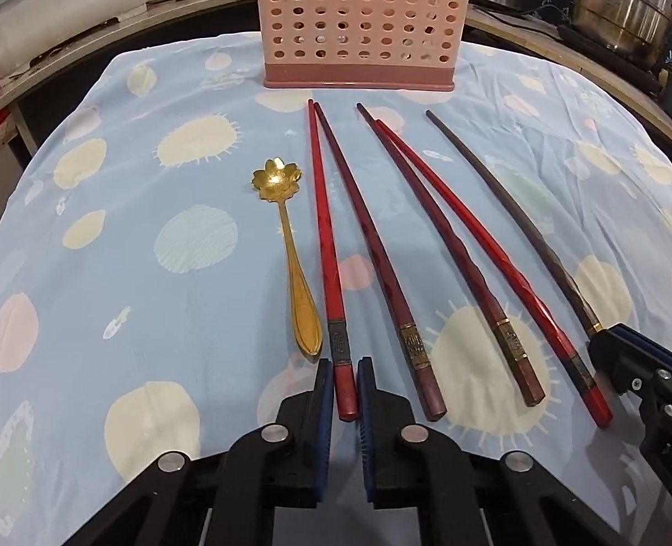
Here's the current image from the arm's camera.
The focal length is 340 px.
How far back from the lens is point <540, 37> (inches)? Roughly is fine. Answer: 20 inches.
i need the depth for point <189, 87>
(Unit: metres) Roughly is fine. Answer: 0.28 metres.
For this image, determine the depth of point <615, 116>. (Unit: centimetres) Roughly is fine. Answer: 28 centimetres.
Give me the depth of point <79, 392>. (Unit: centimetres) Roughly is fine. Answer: 11 centimetres.
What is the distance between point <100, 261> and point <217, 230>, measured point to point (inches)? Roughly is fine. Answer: 3 inches.
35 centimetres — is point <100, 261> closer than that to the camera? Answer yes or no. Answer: Yes.
